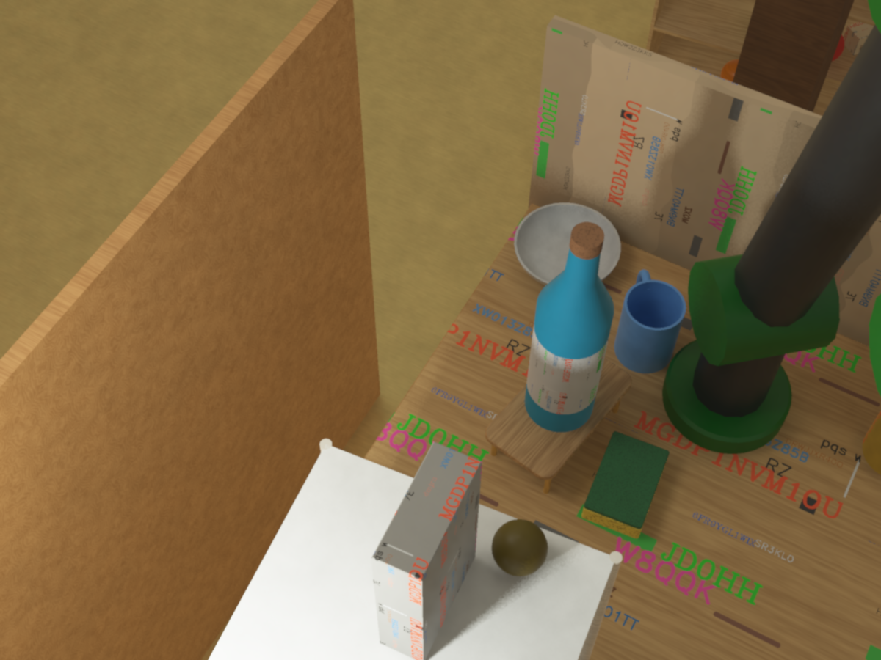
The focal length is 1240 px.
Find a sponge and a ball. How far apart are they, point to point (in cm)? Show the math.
Sponge: at (625, 485), depth ~ 134.1 cm
Ball: at (519, 548), depth ~ 97.4 cm
Difference across the image ~ 13.8 cm
Depth difference = 134.1 - 97.4 = 36.7 cm
Distance = sqrt(difference across the image**2 + depth difference**2) = sqrt(13.8**2 + 36.7**2) = 39.2 cm
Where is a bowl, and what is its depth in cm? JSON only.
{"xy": [553, 237], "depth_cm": 156.1}
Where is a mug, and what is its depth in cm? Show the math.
Pixel: (653, 312)
Edges: (634, 371), (662, 281)
Span in pixels = sqrt((662 - 634)**2 + (371 - 281)**2) = 94 px
Actual span ~ 11.1 cm
Distance from the camera = focal length * actual span / span in pixels = 1240 * 11.1 / 94 = 146.4 cm
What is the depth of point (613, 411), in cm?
142.5
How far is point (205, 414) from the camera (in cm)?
161.1
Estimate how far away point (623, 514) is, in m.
1.322
